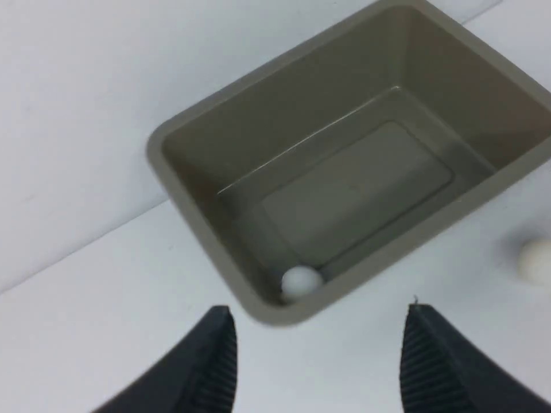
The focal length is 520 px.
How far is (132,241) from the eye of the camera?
19.87 inches

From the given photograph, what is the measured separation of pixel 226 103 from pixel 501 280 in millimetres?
276

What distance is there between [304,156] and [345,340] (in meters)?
0.188

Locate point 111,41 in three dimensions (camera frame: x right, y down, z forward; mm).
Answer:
(-115, -116, 377)

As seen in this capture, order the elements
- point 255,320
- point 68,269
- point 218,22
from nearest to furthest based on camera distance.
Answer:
point 255,320 < point 218,22 < point 68,269

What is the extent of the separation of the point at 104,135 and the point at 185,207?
97 mm

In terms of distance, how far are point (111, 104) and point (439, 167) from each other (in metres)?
0.298

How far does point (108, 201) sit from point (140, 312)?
0.106 metres

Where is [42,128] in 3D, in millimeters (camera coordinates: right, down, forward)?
(-171, -57, 396)

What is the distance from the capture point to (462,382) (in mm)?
81

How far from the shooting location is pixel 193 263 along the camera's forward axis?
48.3 centimetres

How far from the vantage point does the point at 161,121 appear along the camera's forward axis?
1.489 feet

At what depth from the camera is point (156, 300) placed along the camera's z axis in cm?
47.0

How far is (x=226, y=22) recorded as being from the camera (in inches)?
16.63

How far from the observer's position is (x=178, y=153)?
17.39 inches

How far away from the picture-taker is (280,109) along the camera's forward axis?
477 mm

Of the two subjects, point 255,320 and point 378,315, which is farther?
point 378,315

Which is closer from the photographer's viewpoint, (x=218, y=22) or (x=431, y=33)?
(x=218, y=22)

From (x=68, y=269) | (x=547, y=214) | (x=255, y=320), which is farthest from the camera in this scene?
(x=68, y=269)

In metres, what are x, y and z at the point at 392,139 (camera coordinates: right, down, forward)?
(0.117, -0.067, 0.513)

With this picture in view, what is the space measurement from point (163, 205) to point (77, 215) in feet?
0.259

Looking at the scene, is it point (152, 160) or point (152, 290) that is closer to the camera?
point (152, 160)

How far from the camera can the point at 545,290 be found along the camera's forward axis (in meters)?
0.420
